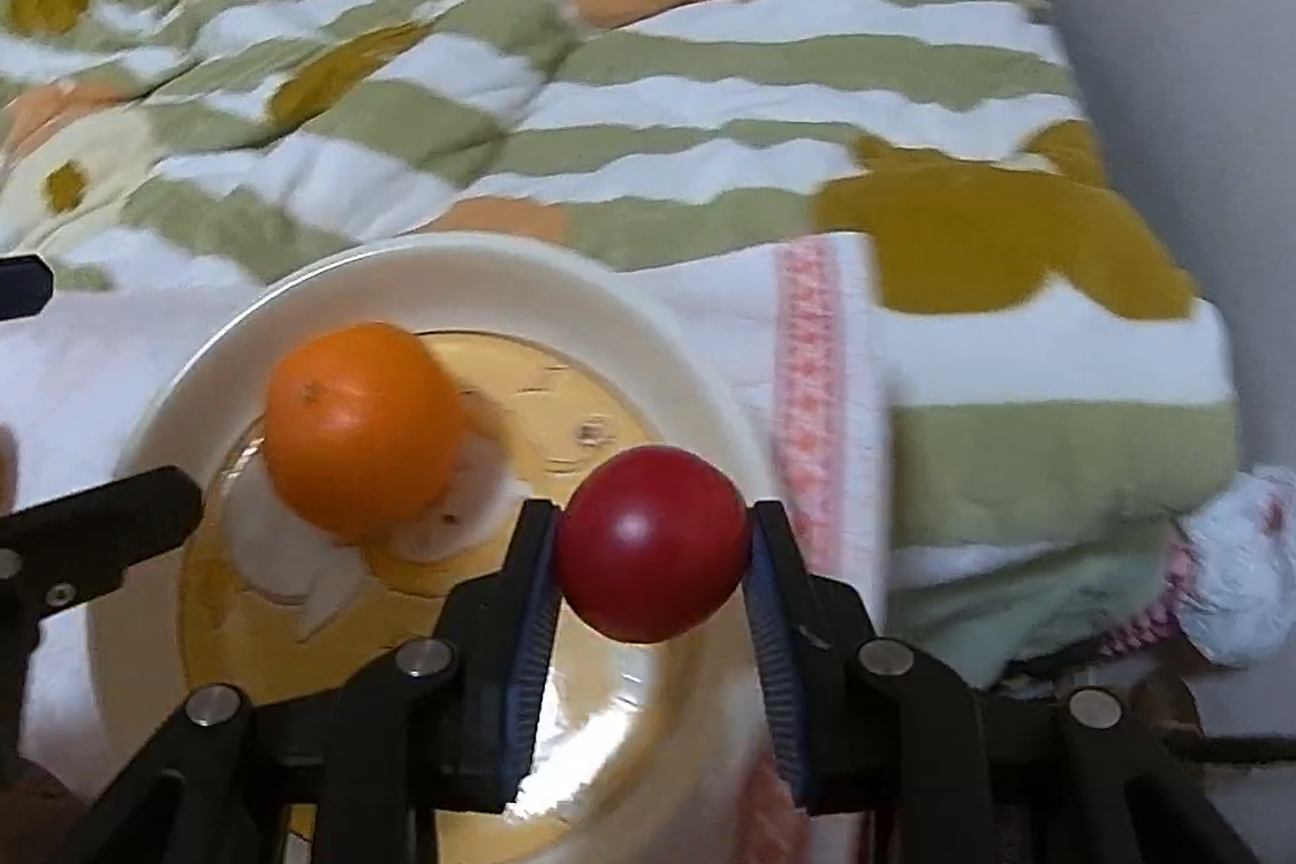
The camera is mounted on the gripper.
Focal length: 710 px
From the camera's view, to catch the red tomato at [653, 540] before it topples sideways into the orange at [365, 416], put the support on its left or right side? left
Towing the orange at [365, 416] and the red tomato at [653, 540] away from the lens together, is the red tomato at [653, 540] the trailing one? yes
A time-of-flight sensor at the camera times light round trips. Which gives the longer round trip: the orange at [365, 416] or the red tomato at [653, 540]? the orange
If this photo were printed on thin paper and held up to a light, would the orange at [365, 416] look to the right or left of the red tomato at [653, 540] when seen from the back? right
